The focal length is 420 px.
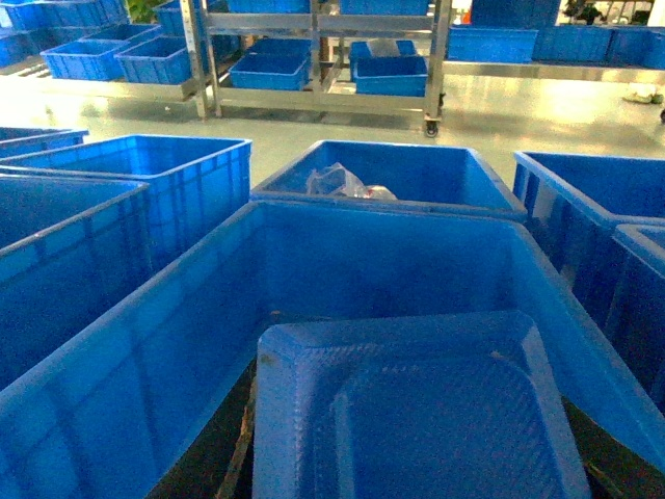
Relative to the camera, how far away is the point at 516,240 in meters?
0.438

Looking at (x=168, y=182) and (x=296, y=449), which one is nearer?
(x=296, y=449)

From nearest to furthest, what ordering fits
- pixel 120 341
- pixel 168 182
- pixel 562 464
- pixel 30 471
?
pixel 562 464 < pixel 30 471 < pixel 120 341 < pixel 168 182

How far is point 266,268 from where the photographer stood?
21.23 inches

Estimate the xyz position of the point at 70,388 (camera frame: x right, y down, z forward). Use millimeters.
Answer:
(-148, 70, 230)

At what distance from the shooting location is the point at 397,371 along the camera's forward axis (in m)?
0.065

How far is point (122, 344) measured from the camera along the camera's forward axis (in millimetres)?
271

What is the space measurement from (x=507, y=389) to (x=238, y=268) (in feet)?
1.356

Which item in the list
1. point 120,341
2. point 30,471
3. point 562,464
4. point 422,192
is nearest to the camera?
point 562,464

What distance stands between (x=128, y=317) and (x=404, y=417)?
0.259 m

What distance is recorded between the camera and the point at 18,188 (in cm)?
61.5

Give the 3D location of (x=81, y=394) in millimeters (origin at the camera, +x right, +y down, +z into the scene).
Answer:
(-147, 76, 238)

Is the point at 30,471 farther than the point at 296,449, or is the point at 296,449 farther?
the point at 30,471

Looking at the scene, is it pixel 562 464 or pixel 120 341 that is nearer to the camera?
pixel 562 464

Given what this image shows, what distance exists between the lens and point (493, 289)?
486 millimetres

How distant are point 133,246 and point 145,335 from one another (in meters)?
0.301

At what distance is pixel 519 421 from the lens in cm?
6.2

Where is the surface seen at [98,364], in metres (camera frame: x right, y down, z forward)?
(-0.144, 0.061, 0.249)

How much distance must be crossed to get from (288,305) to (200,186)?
0.323m

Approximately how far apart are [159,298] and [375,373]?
0.283 metres

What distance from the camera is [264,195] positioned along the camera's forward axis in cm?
53.0

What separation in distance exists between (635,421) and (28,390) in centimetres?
29.7

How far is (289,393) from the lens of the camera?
0.211ft
